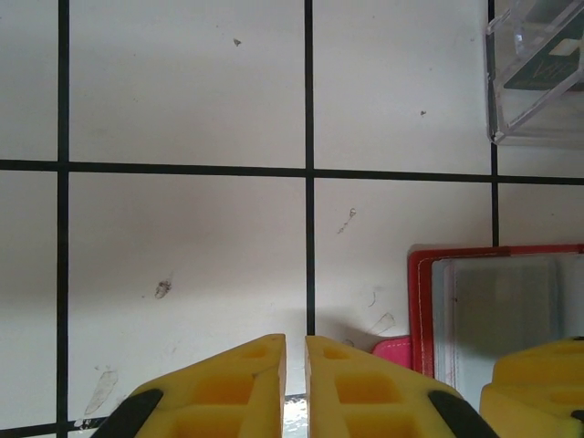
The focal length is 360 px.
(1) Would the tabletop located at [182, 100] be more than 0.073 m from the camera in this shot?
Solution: Yes
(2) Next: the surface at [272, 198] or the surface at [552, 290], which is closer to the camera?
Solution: surface at [272, 198]
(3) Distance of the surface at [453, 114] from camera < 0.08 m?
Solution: No
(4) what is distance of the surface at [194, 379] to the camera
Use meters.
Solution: 0.07
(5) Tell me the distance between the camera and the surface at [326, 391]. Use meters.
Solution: 0.06
